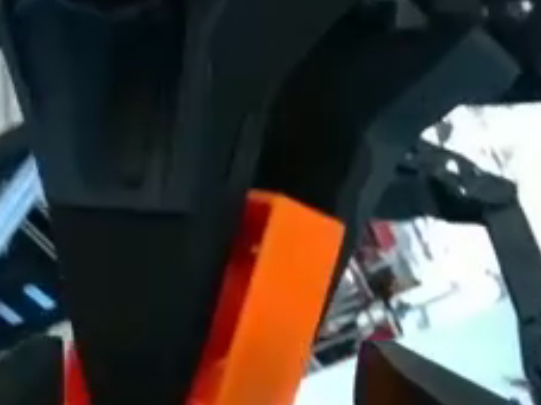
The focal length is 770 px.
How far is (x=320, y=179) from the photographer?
0.136m

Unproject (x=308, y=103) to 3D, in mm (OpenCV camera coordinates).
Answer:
(6, -17, 141)

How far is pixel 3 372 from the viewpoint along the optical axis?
0.086 meters

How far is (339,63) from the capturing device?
0.142 metres

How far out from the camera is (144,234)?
10.4cm

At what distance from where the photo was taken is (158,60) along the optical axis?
0.105 metres

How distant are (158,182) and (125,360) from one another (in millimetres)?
26

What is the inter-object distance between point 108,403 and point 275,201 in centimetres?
3.7

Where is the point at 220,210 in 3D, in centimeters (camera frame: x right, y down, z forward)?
(-0.7, 0.1, 10.5)

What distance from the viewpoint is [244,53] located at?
101 millimetres

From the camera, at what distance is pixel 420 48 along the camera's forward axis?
0.139 meters

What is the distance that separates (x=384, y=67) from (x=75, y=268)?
2.55 inches

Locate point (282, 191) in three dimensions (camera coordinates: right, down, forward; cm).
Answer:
(0.1, -0.2, 13.7)

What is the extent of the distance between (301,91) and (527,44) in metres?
0.053

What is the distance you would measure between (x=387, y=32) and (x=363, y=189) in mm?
28

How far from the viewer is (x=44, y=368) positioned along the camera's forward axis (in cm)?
9.0

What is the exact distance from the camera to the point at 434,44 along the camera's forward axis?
5.45 inches
